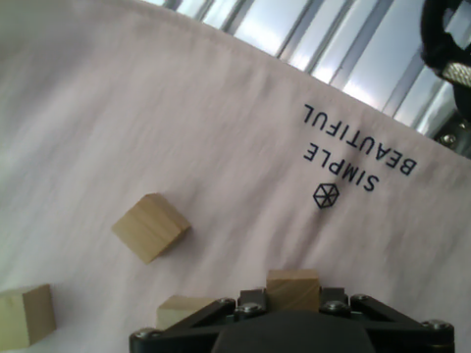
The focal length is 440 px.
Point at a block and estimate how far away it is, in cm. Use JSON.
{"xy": [152, 226], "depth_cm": 25.8}
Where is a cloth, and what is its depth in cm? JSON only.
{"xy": [138, 107], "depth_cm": 28.7}
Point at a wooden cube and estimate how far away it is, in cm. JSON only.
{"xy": [19, 319], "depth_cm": 25.4}
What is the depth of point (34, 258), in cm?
28.4
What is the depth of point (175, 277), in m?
0.29
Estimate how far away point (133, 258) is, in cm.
28.6
